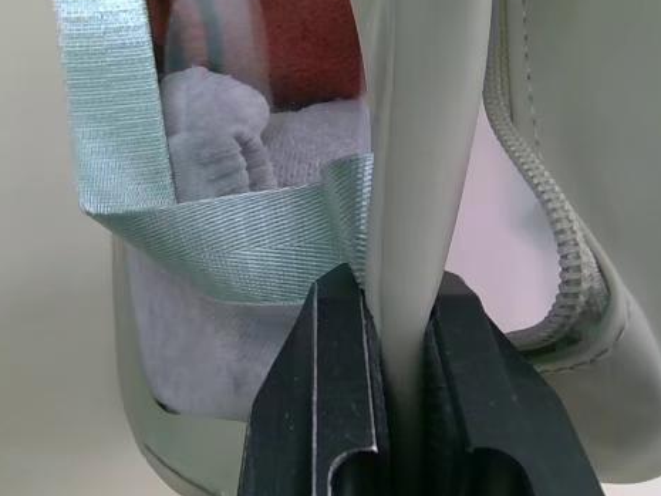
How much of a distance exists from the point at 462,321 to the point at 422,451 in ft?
0.055

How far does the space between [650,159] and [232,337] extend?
86 millimetres

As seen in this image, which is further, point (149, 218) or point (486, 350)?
point (149, 218)

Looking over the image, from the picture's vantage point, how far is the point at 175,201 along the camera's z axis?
0.394 ft

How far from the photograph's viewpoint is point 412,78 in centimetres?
6.7

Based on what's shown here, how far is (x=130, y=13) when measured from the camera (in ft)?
0.406

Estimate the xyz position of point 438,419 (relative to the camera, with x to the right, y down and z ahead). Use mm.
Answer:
(12, 20, 64)

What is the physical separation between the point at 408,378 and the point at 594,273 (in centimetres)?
2.9

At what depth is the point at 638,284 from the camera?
8.6 cm

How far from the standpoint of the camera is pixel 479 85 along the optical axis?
0.234 ft

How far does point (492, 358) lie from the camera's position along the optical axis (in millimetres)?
65

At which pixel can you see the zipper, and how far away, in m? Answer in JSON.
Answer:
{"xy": [550, 213], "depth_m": 0.079}

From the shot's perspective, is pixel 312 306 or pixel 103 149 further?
pixel 103 149

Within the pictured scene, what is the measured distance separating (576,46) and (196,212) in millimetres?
73

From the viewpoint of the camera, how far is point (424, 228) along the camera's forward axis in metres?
0.070

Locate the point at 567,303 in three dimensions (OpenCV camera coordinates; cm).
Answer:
(3.2, 0.8, 7.7)

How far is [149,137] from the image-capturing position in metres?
0.120
